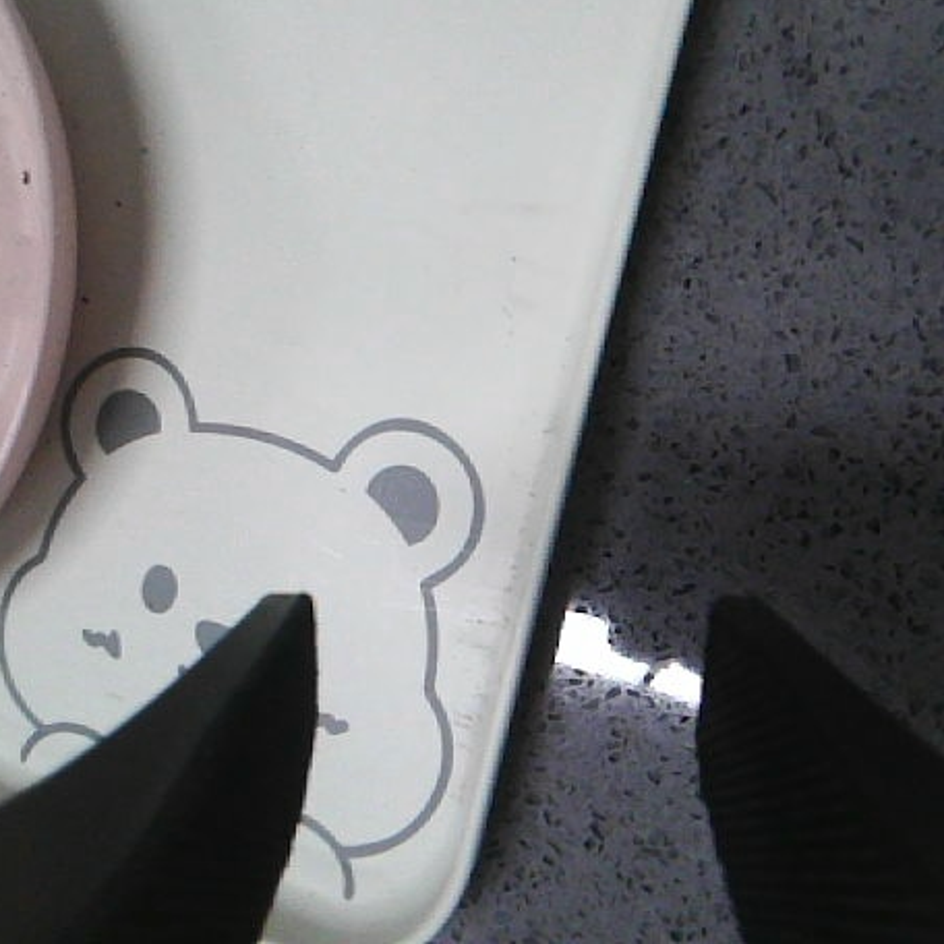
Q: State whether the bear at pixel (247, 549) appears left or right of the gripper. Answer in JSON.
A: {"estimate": "left"}
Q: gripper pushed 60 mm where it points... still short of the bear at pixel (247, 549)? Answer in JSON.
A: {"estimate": true}
